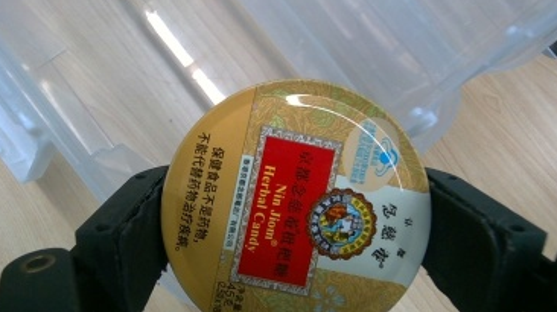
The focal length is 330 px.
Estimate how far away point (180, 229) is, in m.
0.081
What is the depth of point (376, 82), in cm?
28.5
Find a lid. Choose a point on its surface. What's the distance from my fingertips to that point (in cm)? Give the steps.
Where the fingertips would meet: pixel (288, 189), depth ≈ 11.2 cm
Lid: pixel (296, 198), depth ≈ 7.9 cm
Ahead = object depth - fingertip depth = 7.9 - 11.2 = -3.3 cm
Right of the fingertips ≈ -0.1 cm
Down from the fingertips ≈ 0.0 cm
Straight-line distance = √(ahead² + right² + down²) = √((-3.3)² + (-0.1)² + 0.0²) = 3.3 cm
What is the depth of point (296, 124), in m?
0.079
